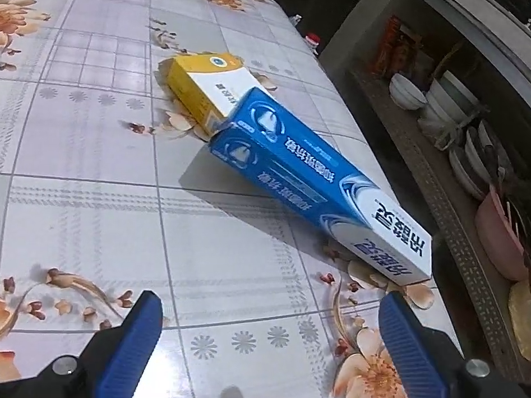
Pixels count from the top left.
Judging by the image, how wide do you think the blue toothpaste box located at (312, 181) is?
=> 0.054m.
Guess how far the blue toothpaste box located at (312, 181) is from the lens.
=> 0.221m.
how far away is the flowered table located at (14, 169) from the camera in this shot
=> 0.174m.
